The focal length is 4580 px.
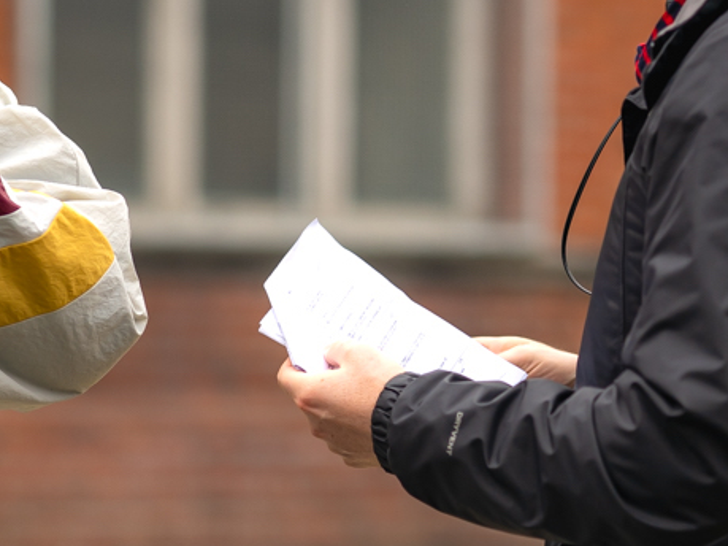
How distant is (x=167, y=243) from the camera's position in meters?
22.2

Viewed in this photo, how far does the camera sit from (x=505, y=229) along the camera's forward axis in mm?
23479

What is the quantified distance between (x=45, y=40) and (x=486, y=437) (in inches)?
705

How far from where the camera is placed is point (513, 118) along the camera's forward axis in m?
23.6

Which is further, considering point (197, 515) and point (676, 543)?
point (197, 515)

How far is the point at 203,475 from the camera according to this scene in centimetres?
2239

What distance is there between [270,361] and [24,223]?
60.5ft

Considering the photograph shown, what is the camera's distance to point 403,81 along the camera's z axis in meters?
23.4

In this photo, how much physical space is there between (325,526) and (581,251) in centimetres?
192

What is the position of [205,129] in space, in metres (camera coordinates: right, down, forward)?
(-0.79, -0.71, 22.65)

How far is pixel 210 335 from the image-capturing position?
882 inches

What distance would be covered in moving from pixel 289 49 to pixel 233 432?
1959 millimetres

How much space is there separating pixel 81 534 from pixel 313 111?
2.61 meters

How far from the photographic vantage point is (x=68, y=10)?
22067 mm

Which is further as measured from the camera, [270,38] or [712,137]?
[270,38]

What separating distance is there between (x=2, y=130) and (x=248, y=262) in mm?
18325

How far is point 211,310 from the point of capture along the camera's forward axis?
73.6 ft

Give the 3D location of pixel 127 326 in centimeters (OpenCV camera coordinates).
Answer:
(-22, 5, 429)

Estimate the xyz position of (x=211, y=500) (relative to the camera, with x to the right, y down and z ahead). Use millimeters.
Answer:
(-746, 1115, 22443)

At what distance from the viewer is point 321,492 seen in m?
22.8
